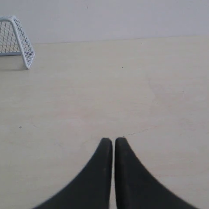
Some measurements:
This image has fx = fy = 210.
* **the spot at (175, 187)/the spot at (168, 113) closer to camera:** the spot at (175, 187)
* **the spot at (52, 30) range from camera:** 642 mm
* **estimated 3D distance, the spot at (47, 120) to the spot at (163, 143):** 206 mm
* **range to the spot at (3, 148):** 352 mm
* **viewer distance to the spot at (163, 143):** 338 mm
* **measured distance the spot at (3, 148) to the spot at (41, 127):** 65 mm
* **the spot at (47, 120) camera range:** 395 mm
